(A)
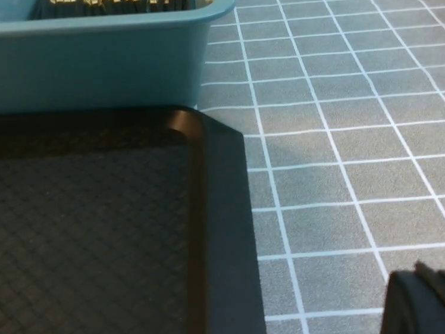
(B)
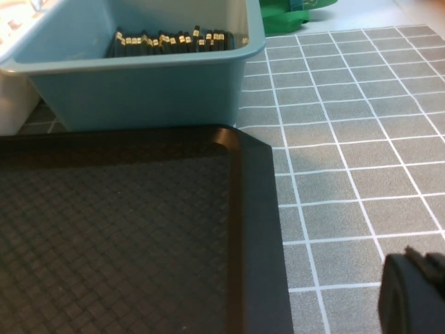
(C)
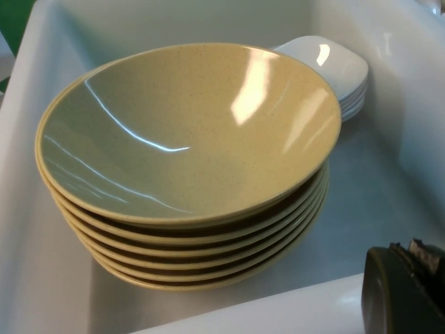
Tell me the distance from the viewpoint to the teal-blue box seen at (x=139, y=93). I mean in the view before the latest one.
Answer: 39.0 centimetres
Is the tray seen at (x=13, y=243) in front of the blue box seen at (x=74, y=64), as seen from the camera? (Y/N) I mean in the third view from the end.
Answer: Y
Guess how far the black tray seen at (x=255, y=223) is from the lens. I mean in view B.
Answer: 28.1 centimetres
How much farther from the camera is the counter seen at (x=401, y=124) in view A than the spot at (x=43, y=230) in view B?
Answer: 6.8 centimetres
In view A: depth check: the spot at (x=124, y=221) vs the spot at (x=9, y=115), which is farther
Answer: the spot at (x=9, y=115)
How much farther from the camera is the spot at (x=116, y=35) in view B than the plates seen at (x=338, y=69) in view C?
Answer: 12.2 centimetres
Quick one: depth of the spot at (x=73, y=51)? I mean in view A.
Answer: 37.0 centimetres
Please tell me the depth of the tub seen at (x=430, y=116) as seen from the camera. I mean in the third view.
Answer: 36.7 centimetres
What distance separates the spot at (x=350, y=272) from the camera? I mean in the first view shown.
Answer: 30.3 centimetres
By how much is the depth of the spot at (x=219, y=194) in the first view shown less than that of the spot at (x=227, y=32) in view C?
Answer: 31.8 centimetres
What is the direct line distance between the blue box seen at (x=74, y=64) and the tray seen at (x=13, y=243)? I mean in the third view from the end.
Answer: 13.2 centimetres
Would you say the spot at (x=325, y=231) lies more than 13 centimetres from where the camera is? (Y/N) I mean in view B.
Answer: Y
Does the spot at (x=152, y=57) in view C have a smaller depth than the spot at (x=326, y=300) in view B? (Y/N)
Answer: N
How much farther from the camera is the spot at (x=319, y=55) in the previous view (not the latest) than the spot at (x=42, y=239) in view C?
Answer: 20.9 centimetres
